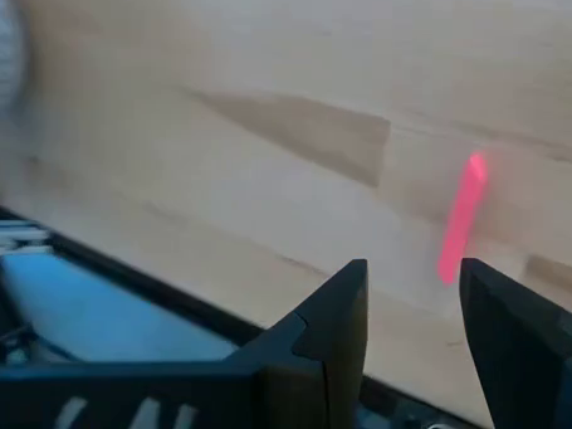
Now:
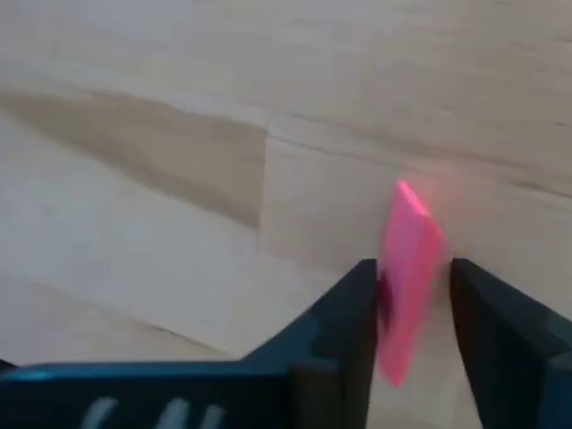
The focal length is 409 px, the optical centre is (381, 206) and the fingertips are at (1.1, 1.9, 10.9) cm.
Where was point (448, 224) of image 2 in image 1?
[503, 183]
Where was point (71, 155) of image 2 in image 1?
[254, 138]
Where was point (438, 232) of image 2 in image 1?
[493, 188]
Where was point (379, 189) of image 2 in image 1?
[459, 159]
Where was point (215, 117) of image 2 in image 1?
[357, 112]
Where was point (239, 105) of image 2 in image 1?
[373, 105]
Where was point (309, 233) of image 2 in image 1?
[411, 189]
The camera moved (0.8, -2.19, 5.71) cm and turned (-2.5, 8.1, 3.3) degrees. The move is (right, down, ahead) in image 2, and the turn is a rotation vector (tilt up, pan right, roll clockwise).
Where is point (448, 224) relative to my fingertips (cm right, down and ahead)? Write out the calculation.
Match in image 1: (503, 183)
Lens distortion: small
Without the rotation = (503, 183) rotated by (2.5, -8.1, -3.3) degrees = (441, 161)
Disparity in y = 161 - 224 = -63 px
Pixels from centre = 161 - 206 = -45 px
Depth = (focal length * move down - pixels from centre * move ahead) / disparity = (409 * (-2.19) - (-45) * 5.71) / (-63) = (-895.71 - (-256.95)) / (-63) = -638.76 / (-63) = 10.1 cm
Right of the camera = (x - centre x) * depth / focal length = (448 - 381) * 10.1 / 409 = 1.7 cm
Down from the camera = (y - centre y) * depth / focal length = (224 - 206) * 10.1 / 409 = 0.4 cm
From the fingertips = (right, down, depth) - fingertips = (1.7, 0.4, 10.1) - (1.1, 1.9, 10.9) = (0.6, -1.5, -0.8) cm
Between the fingers? maybe
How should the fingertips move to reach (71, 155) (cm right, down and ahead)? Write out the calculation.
Match in image 1: (254, 138)
Lens distortion: small
Without the rotation = (254, 138) rotated by (2.5, -8.1, -3.3) degrees = (181, 125)
Disparity in x = 181 - 71 = 110 px
Pixels from centre = 181 - 381 = -200 px
Depth = (focal length * move right - pixels from centre * move ahead) / disparity = (409 * 0.8 - (-200) * 5.71) / 110 = (327.2 - (-1142)) / 110 = 1469.2 / 110 = 13.4 cm
Right of the camera = (x - centre x) * depth / focal length = (71 - 381) * 13.4 / 409 = -10.2 cm
Down from the camera = (y - centre y) * depth / focal length = (155 - 206) * 13.4 / 409 = -1.7 cm
From the fingertips = (right, down, depth) - fingertips = (-10.2, -1.7, 13.4) - (1.1, 1.9, 10.9) = (-11.3, -3.6, 2.5) cm
Between the fingers? no
